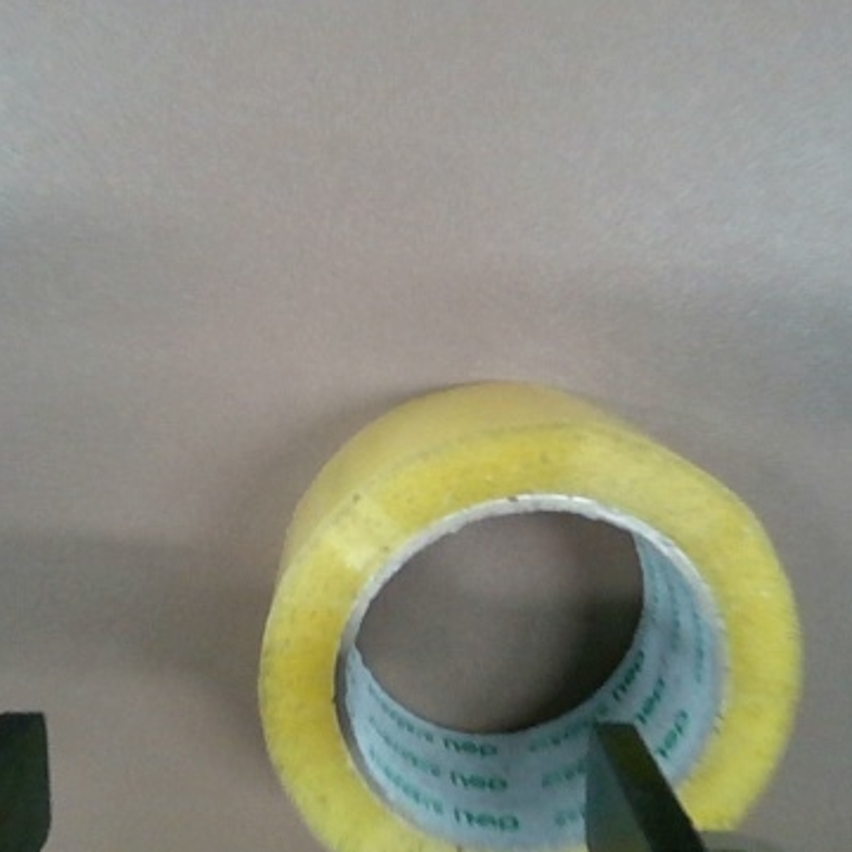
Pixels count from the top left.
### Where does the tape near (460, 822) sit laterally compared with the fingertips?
Right by 2.9 centimetres

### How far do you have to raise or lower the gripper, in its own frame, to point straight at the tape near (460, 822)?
Down by 2.9 centimetres

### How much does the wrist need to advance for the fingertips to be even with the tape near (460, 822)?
Approximately 3.5 centimetres

